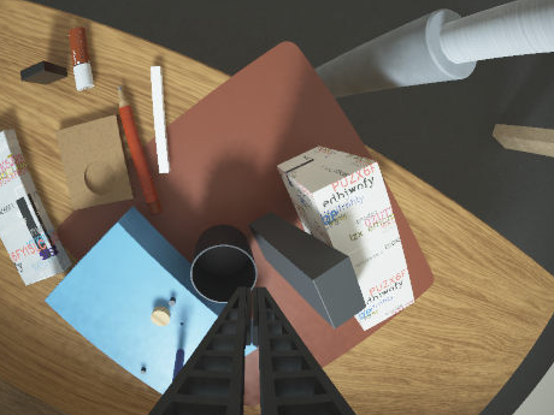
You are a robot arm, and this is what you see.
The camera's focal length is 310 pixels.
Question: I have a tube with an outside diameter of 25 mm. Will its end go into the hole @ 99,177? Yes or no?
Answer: yes

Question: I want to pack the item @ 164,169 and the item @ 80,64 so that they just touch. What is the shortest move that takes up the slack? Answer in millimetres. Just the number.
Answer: 62

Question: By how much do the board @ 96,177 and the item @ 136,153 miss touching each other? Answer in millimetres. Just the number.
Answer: 4

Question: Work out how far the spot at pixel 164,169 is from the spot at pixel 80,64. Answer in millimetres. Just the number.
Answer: 139

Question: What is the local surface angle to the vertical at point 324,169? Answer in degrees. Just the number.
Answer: 0

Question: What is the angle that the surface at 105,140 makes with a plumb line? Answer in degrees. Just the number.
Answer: 90

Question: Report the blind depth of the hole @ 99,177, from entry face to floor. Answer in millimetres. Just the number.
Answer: 5

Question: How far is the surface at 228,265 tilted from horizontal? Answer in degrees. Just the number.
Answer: 0

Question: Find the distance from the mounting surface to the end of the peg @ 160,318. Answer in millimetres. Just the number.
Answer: 9

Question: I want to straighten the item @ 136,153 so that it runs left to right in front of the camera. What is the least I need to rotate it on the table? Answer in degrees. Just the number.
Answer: 77

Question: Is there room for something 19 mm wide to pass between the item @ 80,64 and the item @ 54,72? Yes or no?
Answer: no

